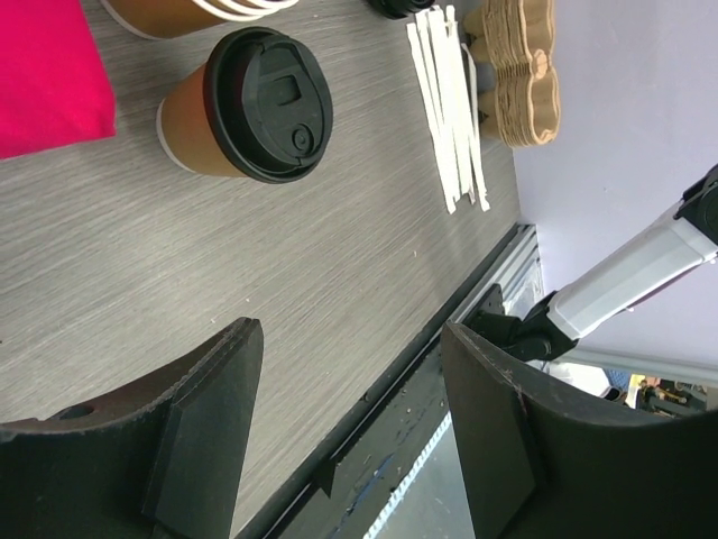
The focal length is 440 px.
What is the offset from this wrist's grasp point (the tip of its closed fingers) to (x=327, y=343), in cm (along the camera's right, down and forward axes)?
(-2.9, 5.2, 28.9)

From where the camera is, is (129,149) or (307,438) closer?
(129,149)

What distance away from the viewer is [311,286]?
0.418 metres

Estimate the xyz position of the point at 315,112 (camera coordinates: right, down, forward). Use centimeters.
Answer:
(-2.7, -9.7, 27.0)

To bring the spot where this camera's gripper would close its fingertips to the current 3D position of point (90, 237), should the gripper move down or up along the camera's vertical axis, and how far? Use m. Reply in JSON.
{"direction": "up", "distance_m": 0.040}

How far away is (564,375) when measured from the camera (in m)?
0.949

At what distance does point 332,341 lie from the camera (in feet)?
1.455

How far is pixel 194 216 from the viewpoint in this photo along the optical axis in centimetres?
32.3

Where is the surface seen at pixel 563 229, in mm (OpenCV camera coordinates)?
(394, -82, 848)

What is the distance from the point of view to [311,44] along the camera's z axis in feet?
1.315

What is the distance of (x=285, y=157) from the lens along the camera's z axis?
0.252 metres

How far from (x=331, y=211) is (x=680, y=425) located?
403 mm

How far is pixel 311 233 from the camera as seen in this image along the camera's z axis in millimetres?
414

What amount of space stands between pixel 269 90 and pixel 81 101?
4.05 inches

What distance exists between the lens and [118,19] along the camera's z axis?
271 mm

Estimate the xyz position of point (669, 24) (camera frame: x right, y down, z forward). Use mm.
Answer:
(432, -346, 610)

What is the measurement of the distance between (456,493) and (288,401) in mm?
403

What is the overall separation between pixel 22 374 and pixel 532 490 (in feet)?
0.925

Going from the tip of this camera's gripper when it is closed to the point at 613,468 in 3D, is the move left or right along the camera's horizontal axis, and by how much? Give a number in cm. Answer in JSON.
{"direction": "right", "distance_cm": 3.4}

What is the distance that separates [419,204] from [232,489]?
0.472m

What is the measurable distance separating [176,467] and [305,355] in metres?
0.342

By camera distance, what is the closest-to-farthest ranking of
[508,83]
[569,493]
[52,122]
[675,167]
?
[569,493] < [52,122] < [508,83] < [675,167]

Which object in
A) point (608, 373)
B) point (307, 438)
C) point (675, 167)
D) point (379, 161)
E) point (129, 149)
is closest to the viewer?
point (129, 149)

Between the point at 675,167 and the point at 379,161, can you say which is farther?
the point at 675,167

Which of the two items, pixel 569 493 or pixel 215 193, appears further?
pixel 215 193

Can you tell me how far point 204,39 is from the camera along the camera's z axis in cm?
32.1

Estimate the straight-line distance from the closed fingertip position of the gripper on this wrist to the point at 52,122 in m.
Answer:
0.207
